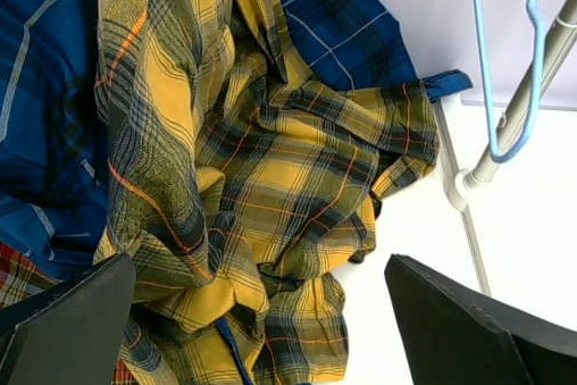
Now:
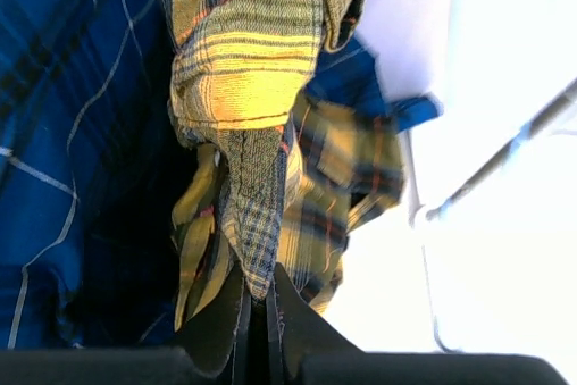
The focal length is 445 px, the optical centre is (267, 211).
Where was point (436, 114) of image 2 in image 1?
[469, 85]
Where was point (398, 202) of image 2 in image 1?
[433, 165]
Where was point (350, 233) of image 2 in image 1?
[381, 200]
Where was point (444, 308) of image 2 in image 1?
[497, 272]
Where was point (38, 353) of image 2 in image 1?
on the gripper
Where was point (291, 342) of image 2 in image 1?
on the gripper
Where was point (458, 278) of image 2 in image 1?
[510, 247]
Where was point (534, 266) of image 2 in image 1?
out of view
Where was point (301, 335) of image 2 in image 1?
on the gripper
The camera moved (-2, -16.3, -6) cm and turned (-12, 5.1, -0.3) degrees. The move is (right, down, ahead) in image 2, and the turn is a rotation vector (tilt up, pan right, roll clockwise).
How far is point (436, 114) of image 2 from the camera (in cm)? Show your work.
Same point in image 1: (469, 85)
Lens distortion: small
With the camera's turn undone = (469, 85) rotated by (12, -5.1, 0.3) degrees = (439, -16)
Disparity in y = -16 - 114 = -130 px
Pixels from centre = -16 - 211 = -227 px
Depth = (focal length * move down - pixels from centre * move ahead) / disparity = (445 * (-16.3) - (-227) * (-6)) / (-130) = (-7253.5 - 1362) / (-130) = -8615.5 / (-130) = 66.3 cm
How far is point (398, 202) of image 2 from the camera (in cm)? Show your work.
Same point in image 1: (433, 165)
Lens distortion: small
With the camera's turn undone = (433, 165) rotated by (12, -5.1, 0.3) degrees = (396, 71)
Disparity in y = 71 - 202 = -131 px
Pixels from centre = 71 - 211 = -140 px
Depth = (focal length * move down - pixels from centre * move ahead) / disparity = (445 * (-16.3) - (-140) * (-6)) / (-131) = (-7253.5 - 840) / (-131) = -8093.5 / (-131) = 61.8 cm
